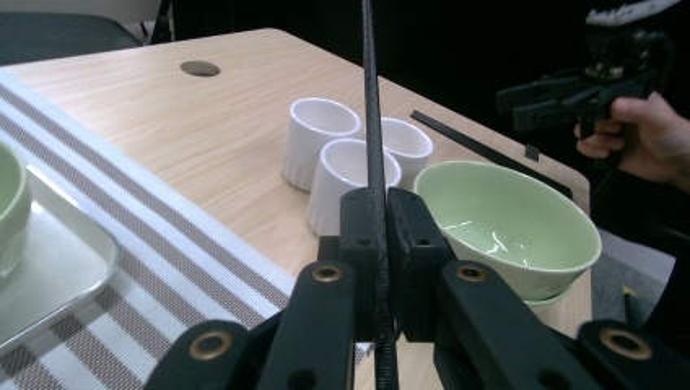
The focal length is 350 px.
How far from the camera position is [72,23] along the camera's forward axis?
0.971m

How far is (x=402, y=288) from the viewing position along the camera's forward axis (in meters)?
0.078

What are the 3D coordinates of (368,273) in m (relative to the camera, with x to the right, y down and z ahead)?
(0.005, 0.017, 0.078)

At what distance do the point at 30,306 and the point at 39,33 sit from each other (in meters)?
1.020

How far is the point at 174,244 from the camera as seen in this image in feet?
0.822

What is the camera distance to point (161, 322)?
0.208 m

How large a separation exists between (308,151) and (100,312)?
180 millimetres

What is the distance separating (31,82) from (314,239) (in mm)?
333

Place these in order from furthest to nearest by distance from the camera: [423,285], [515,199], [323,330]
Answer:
[515,199] > [423,285] > [323,330]

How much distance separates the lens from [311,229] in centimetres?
29.6

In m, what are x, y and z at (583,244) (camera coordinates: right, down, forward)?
(0.160, 0.033, 0.235)

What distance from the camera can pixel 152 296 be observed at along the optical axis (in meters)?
0.218

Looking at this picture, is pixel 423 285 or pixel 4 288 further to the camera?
pixel 4 288

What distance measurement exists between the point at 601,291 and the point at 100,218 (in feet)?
5.444

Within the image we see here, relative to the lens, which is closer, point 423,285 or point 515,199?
point 423,285

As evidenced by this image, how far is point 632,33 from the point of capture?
0.330 m

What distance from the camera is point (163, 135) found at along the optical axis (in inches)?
13.41

